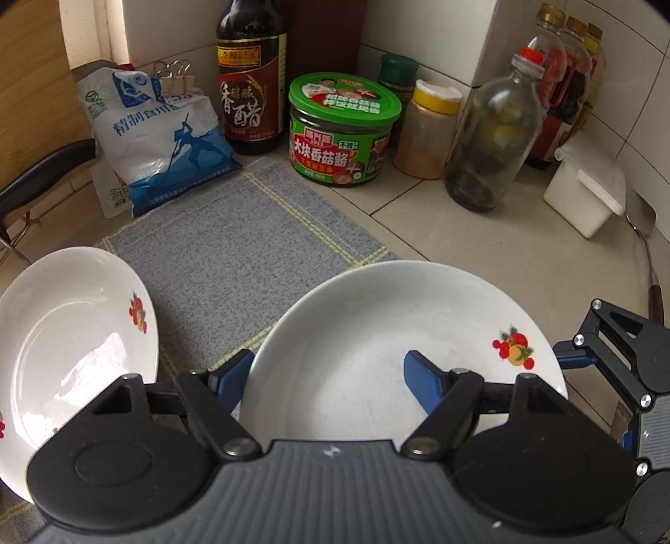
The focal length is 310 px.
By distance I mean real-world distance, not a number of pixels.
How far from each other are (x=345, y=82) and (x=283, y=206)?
0.465ft

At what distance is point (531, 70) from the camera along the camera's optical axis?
0.17m

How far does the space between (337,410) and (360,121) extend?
209 millimetres

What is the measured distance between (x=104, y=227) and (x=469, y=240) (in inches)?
13.44

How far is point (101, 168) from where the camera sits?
22.3 cm

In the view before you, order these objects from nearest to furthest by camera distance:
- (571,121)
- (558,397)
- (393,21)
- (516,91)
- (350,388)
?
(558,397) → (350,388) → (516,91) → (393,21) → (571,121)

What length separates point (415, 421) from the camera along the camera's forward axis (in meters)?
0.14

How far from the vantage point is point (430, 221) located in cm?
27.5

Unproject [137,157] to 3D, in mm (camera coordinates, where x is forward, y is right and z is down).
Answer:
(220, -171, -109)

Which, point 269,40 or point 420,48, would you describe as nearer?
point 269,40

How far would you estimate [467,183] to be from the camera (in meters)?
0.28

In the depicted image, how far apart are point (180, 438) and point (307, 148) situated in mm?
254

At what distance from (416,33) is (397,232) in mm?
233

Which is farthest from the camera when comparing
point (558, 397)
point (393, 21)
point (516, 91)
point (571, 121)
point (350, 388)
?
point (571, 121)

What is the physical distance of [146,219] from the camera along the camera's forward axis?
0.24 meters

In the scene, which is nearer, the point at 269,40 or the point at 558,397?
the point at 558,397

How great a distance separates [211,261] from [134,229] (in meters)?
0.09

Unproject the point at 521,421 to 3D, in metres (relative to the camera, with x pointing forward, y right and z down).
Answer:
(0.060, 0.046, 0.034)

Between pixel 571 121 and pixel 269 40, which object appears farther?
pixel 571 121

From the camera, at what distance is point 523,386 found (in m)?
0.08

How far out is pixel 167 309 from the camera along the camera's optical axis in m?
0.20

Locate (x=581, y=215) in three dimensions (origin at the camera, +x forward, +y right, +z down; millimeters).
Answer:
(292, 313, -83)

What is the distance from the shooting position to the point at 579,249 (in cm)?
28.9
